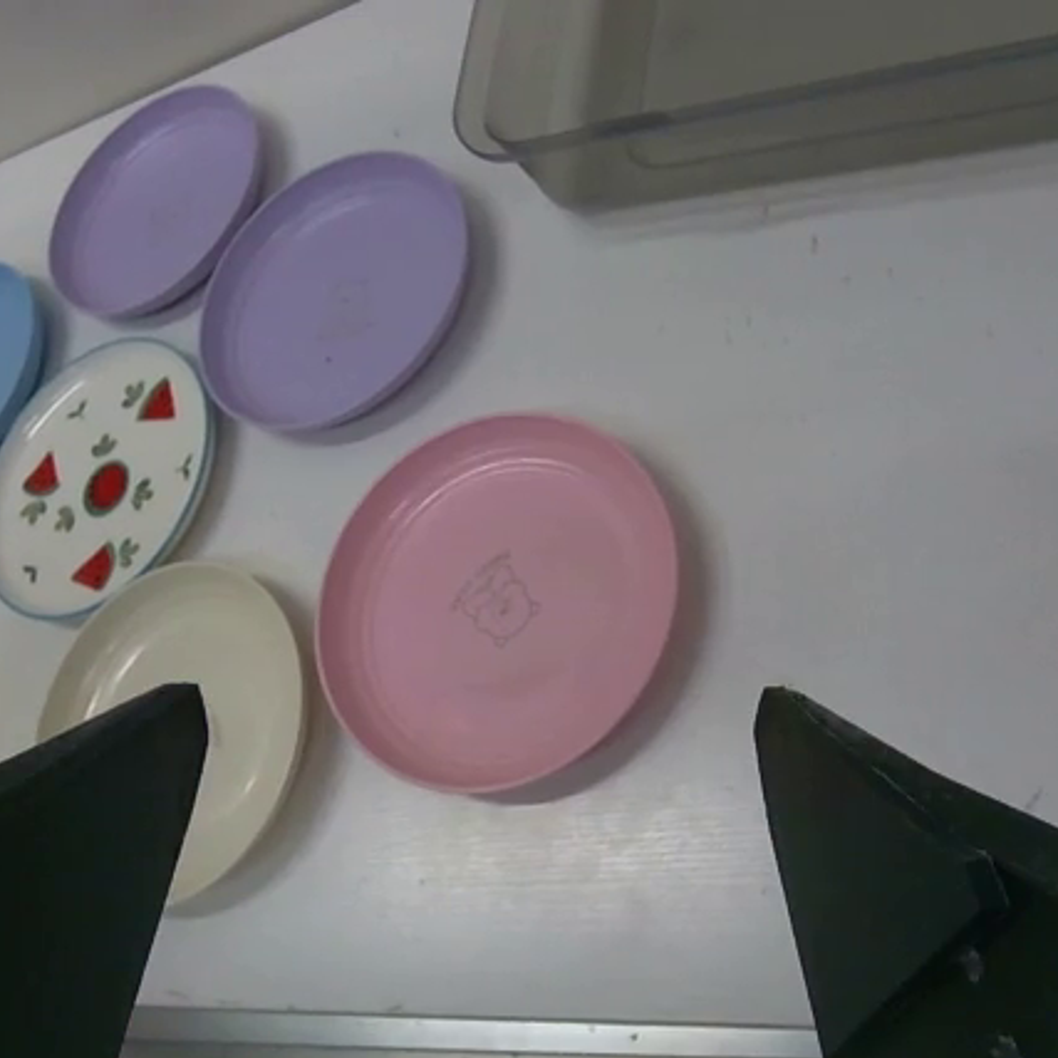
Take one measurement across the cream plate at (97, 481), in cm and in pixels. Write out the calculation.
Physical size ~ 20.5 cm
Edge pixels: (23, 610), (172, 350)
Size in pixels = sqrt((172 - 23)**2 + (610 - 350)**2) = 300 px
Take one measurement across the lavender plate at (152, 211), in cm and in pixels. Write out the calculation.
Physical size ~ 19.4 cm
Edge pixels: (86, 310), (229, 92)
Size in pixels = sqrt((229 - 86)**2 + (310 - 92)**2) = 261 px
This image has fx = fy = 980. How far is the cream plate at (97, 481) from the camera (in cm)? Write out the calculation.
Depth = focal length * physical size / size in pixels = 980 * 20.5 / 300 = 67.0 cm
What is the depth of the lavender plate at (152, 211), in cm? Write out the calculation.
Depth = focal length * physical size / size in pixels = 980 * 19.4 / 261 = 72.8 cm
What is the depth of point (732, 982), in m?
0.406
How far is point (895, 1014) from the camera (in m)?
0.096
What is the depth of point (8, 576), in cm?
67.6
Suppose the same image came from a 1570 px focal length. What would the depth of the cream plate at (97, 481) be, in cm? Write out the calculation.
Depth = focal length * physical size / size in pixels = 1570 * 20.5 / 300 = 107.3 cm
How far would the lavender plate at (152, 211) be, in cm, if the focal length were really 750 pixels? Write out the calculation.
Depth = focal length * physical size / size in pixels = 750 * 19.4 / 261 = 55.7 cm
